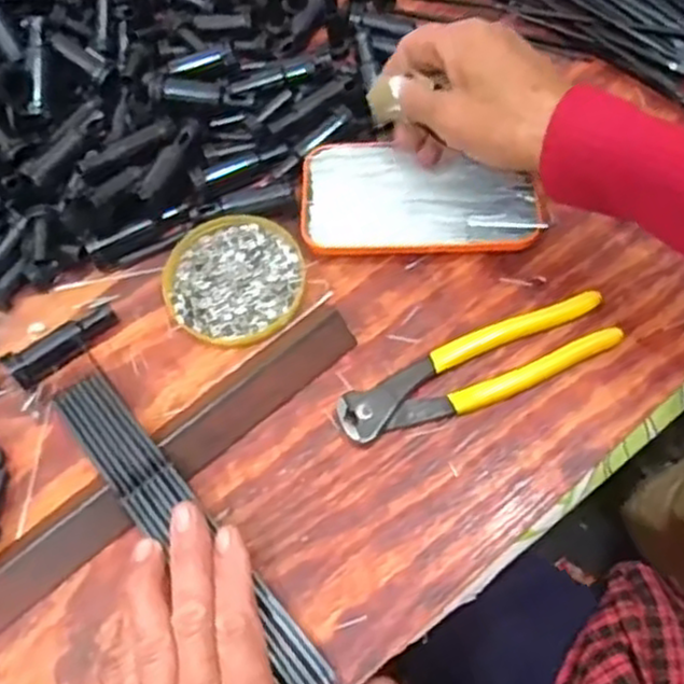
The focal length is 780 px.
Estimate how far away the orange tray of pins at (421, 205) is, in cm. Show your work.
Edge pixels: (301, 201), (537, 196)
True size across the line of sight ≈ 14.9 cm
Size in pixels = √((537 - 301)² + (201 - 196)²) = 236 px
Depth = focal length × true size / size in pixels = 780 × 14.9 / 236 = 49.2 cm
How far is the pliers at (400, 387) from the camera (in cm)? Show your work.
Edge pixels: (346, 437), (618, 327)
True size across the line of sight ≈ 16.6 cm
Size in pixels = √((618 - 346)² + (437 - 327)²) = 293 px
Depth = focal length × true size / size in pixels = 780 × 16.6 / 293 = 44.2 cm
